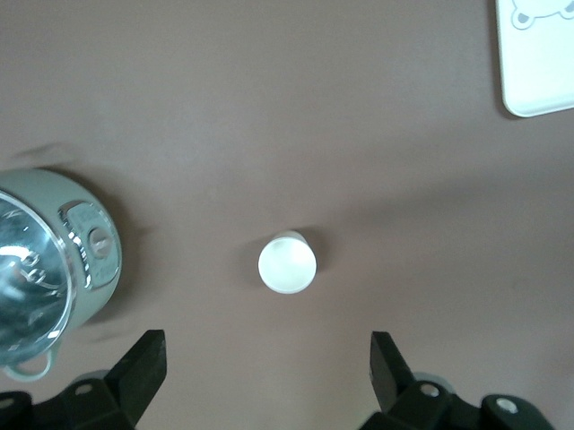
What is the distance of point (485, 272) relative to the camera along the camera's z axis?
549 millimetres

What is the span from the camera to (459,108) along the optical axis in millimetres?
498

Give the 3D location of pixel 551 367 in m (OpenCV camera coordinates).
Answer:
(0.440, 0.251, 0.581)

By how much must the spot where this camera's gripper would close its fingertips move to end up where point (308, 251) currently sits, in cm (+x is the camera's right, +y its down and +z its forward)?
(3.4, -1.9, 29.8)

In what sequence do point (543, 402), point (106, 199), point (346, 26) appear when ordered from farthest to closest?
point (543, 402)
point (106, 199)
point (346, 26)

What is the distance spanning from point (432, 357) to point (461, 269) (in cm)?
16.1

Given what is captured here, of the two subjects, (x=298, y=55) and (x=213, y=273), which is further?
(x=213, y=273)

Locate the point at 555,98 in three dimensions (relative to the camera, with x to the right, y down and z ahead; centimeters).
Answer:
(37.7, -17.0, 48.9)

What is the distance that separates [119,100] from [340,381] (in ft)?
1.866

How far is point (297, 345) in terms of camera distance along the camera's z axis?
0.581m

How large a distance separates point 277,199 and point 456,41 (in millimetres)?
336

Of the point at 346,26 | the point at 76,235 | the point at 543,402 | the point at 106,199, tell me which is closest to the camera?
the point at 76,235

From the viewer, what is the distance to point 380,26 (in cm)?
47.7

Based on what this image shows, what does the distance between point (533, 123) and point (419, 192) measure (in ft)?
0.616

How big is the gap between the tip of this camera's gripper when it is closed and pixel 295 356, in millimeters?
455

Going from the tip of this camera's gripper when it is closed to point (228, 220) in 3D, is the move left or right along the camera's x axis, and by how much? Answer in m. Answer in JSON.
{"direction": "left", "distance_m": 0.085}

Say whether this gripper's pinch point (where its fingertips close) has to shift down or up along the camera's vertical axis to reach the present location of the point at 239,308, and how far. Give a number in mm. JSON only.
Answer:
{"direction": "down", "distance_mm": 85}

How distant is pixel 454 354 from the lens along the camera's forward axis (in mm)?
579

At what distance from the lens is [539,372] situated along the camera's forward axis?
1.913ft

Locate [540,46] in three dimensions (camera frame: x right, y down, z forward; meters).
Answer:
(0.345, -0.239, 0.476)

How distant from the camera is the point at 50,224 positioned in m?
0.407

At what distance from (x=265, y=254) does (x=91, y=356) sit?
383mm

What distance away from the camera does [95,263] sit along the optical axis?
1.477 ft

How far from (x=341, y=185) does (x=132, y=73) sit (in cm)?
34.4

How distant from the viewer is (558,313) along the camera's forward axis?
1.840ft

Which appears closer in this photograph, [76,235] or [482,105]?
[76,235]

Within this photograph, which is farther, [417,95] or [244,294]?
[244,294]
